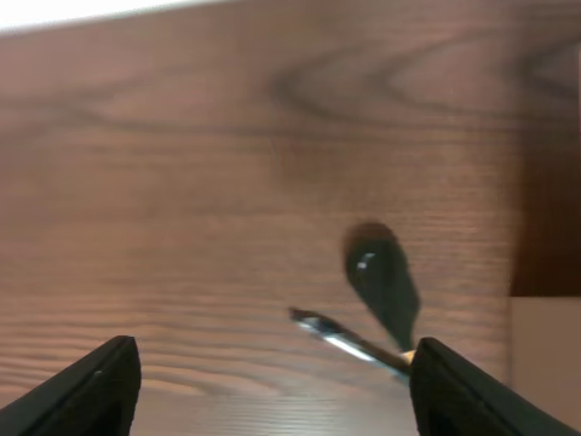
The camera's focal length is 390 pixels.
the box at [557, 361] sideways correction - right 16.8 centimetres
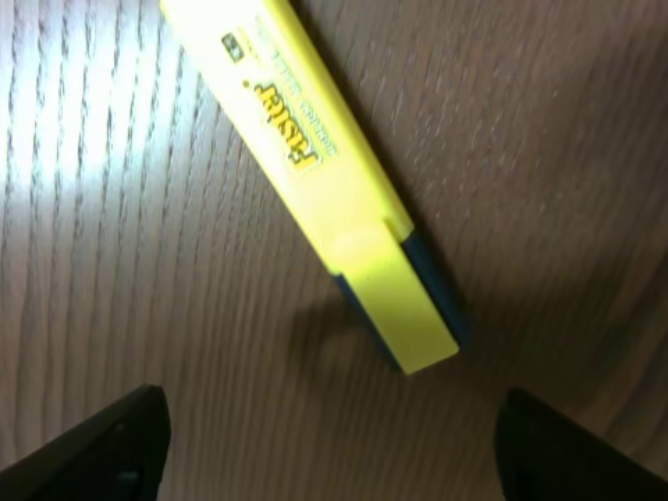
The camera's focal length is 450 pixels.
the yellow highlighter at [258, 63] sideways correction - left 1.4 centimetres
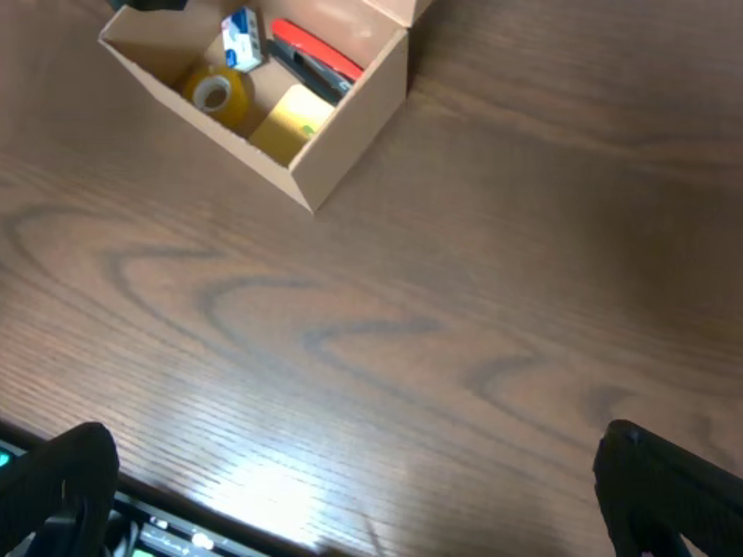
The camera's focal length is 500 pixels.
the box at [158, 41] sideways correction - left 16.6 centimetres
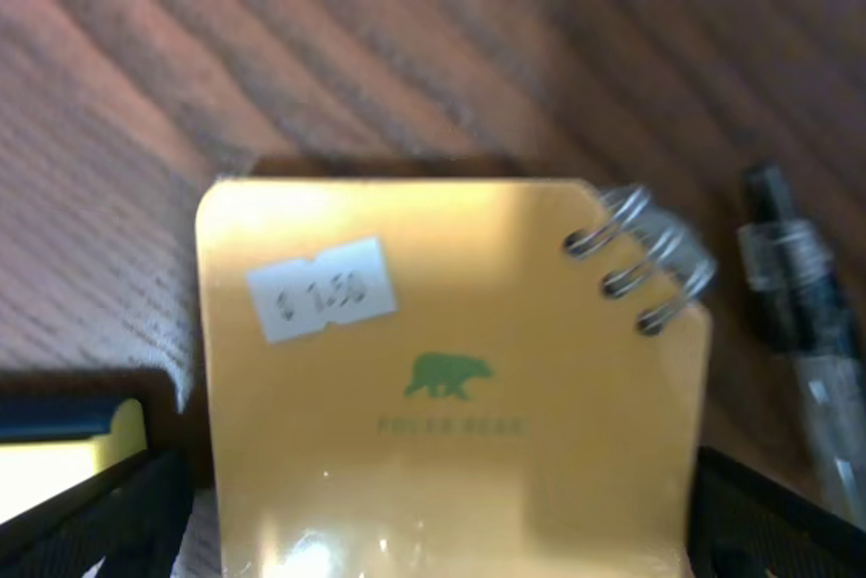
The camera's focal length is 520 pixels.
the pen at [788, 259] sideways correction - right 6.1 centimetres
